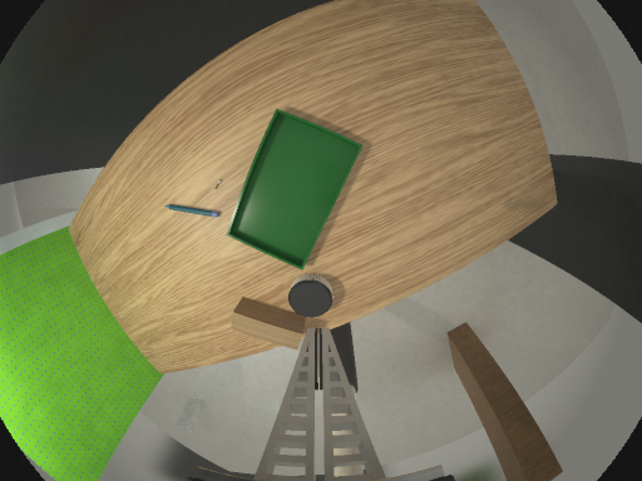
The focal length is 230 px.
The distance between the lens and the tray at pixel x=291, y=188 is 390 millimetres.
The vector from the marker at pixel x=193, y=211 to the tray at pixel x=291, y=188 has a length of 202 millimetres.
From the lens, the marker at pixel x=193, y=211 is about 399 millimetres away.
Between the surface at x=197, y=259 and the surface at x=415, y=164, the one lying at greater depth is the surface at x=197, y=259.
